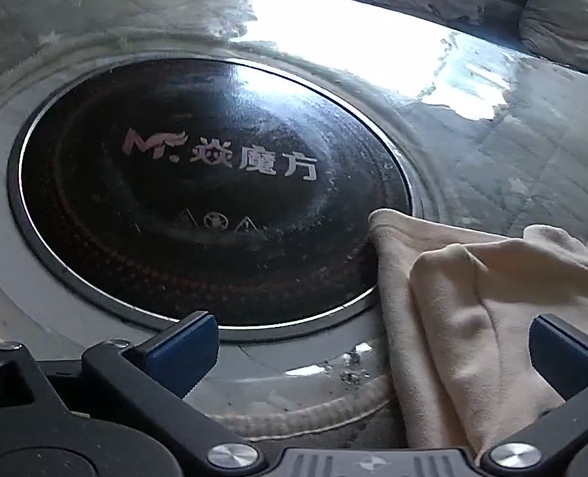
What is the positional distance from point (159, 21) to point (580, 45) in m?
2.162

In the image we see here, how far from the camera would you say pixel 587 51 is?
1.820 m

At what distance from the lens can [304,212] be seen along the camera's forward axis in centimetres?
25.6

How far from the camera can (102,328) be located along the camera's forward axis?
0.180 metres

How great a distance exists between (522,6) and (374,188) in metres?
2.149

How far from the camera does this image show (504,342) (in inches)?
7.68

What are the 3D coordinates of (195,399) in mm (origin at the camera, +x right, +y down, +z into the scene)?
(-37, 58, 168)

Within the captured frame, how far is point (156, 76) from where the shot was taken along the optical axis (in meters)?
0.310

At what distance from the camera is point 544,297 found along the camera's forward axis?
0.221 meters

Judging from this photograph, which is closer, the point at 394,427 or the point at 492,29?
the point at 394,427

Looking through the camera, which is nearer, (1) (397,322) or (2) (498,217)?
(1) (397,322)

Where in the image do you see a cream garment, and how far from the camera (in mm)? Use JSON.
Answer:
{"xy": [509, 315], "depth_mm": 207}

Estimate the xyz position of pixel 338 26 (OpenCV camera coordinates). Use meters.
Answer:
(0.040, -0.212, 0.453)

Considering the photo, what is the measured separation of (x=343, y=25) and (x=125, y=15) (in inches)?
8.68

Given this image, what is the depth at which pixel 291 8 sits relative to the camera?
0.455m

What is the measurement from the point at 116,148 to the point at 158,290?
0.097 meters

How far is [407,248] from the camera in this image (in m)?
0.239

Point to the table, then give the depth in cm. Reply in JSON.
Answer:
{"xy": [568, 145], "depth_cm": 40.4}

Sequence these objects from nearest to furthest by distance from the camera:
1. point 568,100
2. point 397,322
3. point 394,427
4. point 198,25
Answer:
point 394,427
point 397,322
point 198,25
point 568,100

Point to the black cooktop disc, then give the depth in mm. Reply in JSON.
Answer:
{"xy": [209, 184], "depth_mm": 253}
